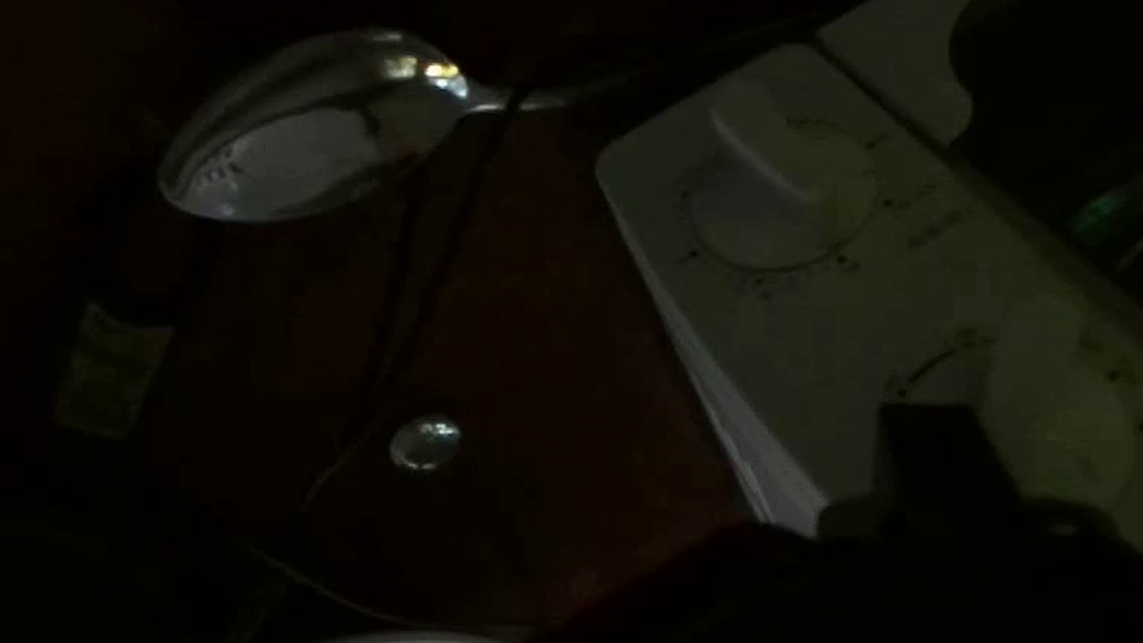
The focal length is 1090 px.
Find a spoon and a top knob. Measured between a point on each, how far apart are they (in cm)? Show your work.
Spoon: pixel (315, 127), depth ≈ 21.2 cm
Top knob: pixel (1078, 433), depth ≈ 18.1 cm
Offset in the image plane ≈ 14.9 cm
Depth offset = 21.2 - 18.1 = 3.1 cm
Distance = √(offset in the image plane² + depth offset²) = √(14.9² + 3.1²) = 15.2 cm
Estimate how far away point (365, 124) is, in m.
0.220
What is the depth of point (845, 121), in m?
0.237
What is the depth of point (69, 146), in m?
0.213
